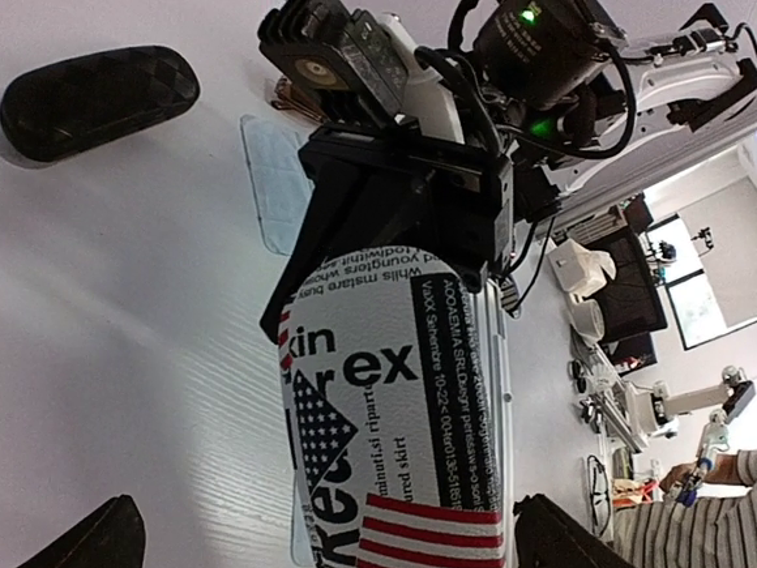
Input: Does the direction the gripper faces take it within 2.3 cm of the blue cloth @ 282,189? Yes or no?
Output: no
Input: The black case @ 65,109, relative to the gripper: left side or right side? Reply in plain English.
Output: In the photo, the black case @ 65,109 is found to the left of the gripper.
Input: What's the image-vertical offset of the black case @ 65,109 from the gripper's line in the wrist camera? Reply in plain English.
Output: Aligning the fingers with the black case @ 65,109, as seen in the wrist camera, takes a vertical move of 9.8 cm up.
